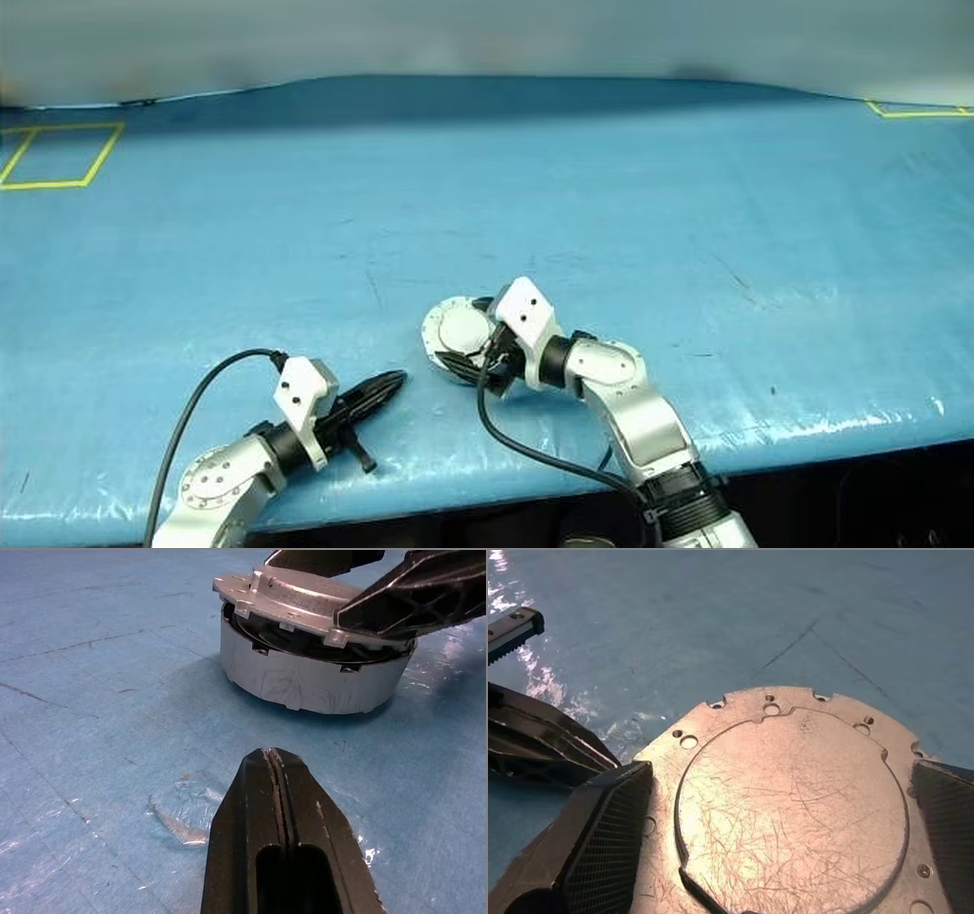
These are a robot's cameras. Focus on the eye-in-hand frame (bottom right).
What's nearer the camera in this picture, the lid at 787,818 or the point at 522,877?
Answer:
Should be the point at 522,877.
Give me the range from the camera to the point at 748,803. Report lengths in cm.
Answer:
9.4 cm, roughly.
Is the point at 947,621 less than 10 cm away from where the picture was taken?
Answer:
Nope.
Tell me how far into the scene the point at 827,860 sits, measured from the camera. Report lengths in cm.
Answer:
About 8.3 cm from the camera.
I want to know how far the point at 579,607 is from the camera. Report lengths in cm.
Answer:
Maybe 27.9 cm.
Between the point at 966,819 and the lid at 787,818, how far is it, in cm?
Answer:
Roughly 3.7 cm in a straight line.
